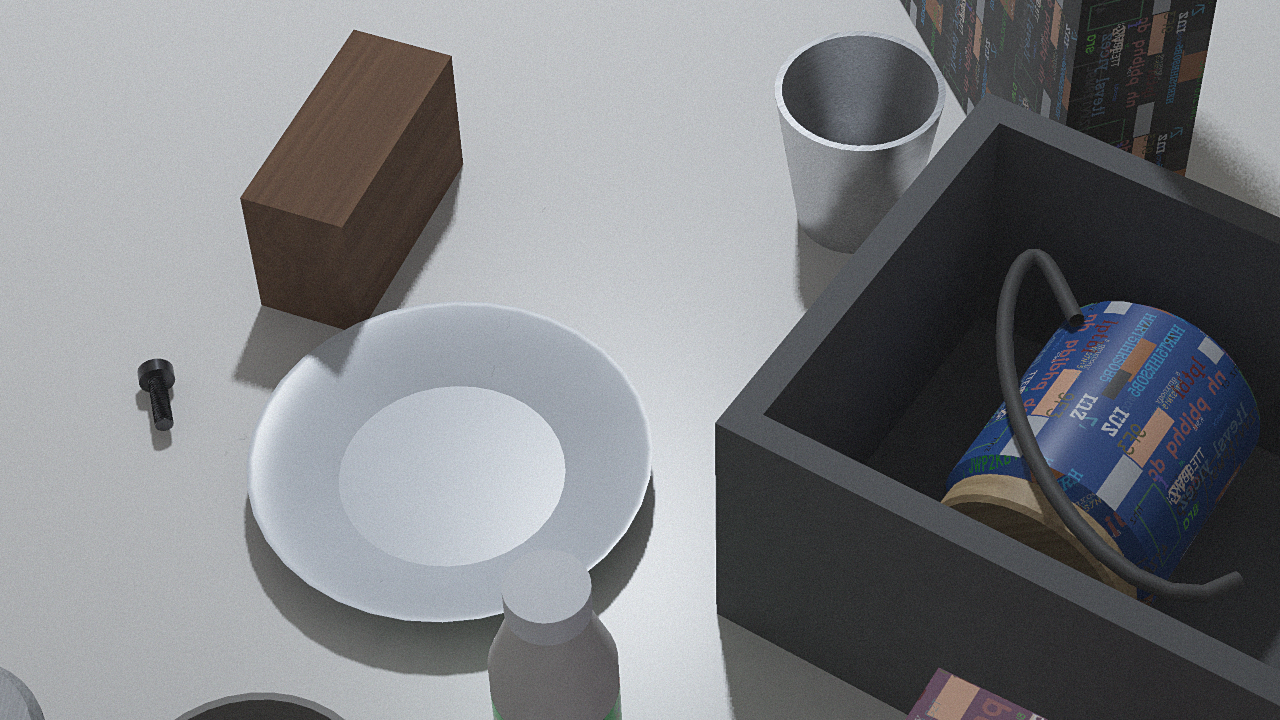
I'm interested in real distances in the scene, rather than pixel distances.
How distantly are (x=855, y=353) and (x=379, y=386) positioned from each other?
0.707 feet

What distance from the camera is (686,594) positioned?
1087 millimetres

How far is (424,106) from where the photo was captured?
1.176 m

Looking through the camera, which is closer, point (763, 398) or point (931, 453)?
point (763, 398)

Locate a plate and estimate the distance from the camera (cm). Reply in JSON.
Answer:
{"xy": [446, 457], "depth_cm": 112.9}

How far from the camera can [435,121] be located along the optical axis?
3.916ft

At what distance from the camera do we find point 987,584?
95.7 cm

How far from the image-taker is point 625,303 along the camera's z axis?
1186mm

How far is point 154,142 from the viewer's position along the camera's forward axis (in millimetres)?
1256

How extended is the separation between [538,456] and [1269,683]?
1.109 ft

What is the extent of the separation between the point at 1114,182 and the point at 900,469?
14.8 centimetres

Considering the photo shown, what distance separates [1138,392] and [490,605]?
0.856ft

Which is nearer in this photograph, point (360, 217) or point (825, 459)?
point (825, 459)

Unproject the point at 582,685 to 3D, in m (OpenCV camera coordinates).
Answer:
(-0.019, 0.110, 0.929)

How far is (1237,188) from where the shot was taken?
1.220 meters

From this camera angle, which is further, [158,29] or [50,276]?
[158,29]

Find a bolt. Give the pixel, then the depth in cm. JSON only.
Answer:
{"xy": [158, 386], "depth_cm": 114.8}

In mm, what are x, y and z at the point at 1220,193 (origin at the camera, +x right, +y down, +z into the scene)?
(223, -64, 1055)

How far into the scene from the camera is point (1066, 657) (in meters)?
0.959
